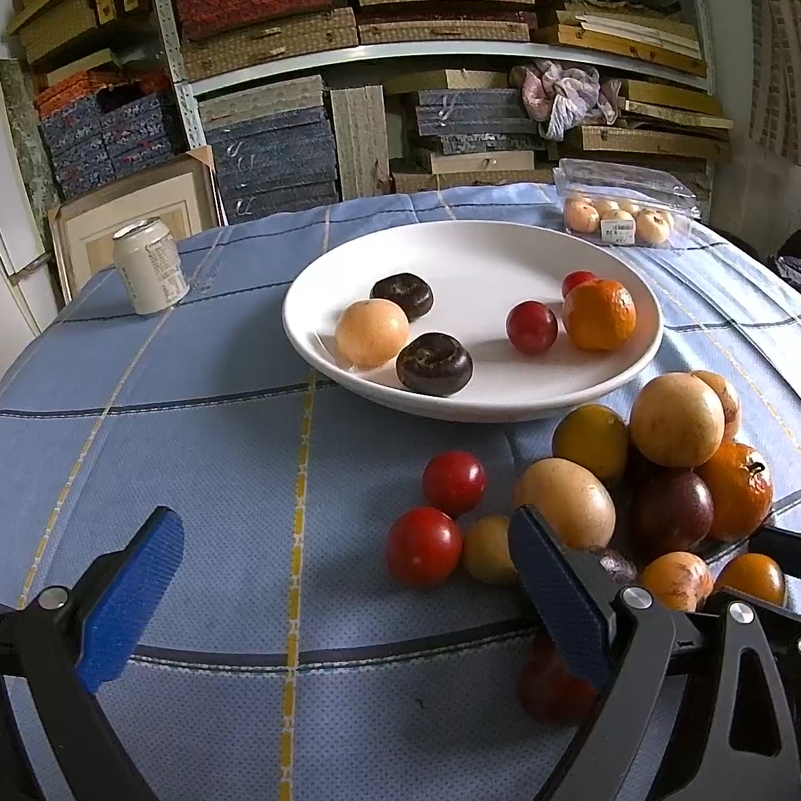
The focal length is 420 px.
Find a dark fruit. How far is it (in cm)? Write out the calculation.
Location: (408, 290)
Opposite edges: (382, 279), (430, 308)
Apparent span = sqrt((430 - 382)**2 + (308 - 279)**2) = 56 px
Actual span ~ 3.9 cm
Distance = focal length * actual span / apparent span = 420 * 3.9 / 56 = 29.2 cm
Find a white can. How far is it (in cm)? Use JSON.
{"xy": [144, 247], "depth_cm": 35.0}
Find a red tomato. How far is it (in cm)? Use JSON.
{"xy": [423, 540], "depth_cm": 14.3}
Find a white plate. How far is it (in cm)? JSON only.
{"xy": [481, 269], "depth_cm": 34.0}
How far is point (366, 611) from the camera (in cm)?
15.0
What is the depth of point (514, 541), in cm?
10.7
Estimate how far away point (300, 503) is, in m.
0.196
